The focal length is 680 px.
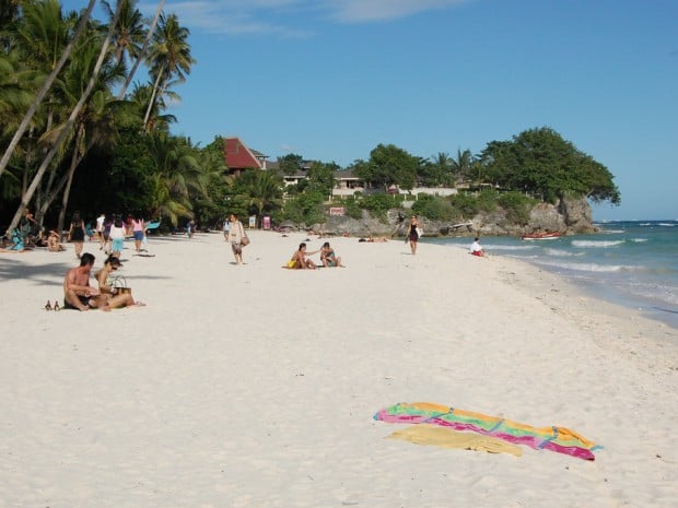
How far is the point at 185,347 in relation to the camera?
831 cm

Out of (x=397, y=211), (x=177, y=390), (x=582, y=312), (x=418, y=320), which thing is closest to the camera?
(x=177, y=390)

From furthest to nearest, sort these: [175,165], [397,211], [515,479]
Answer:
[397,211] → [175,165] → [515,479]

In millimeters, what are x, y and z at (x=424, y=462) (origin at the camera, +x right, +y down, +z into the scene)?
(601, 1463, 4774)

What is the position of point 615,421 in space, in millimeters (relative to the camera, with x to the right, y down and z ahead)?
(2430, 1473, 6024)

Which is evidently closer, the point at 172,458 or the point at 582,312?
the point at 172,458

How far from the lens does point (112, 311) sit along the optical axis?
10.7 meters

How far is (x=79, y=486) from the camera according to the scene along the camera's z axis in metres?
4.19

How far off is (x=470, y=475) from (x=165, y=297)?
9.18 metres

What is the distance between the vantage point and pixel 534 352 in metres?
8.77

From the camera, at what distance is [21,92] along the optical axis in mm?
22196

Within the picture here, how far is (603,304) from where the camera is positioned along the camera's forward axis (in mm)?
15909

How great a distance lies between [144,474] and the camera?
4460mm

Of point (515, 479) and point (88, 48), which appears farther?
point (88, 48)

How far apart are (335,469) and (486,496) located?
1.04 m

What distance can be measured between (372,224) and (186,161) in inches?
1533

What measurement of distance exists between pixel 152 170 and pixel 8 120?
16.3m

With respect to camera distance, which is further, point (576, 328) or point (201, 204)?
point (201, 204)

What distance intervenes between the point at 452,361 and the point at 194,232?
130 ft

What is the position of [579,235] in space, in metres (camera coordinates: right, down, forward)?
(27.77, -2.15, 79.12)

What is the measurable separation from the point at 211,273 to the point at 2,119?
8424mm

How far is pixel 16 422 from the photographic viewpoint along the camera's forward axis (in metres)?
5.33

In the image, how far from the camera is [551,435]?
5.39m
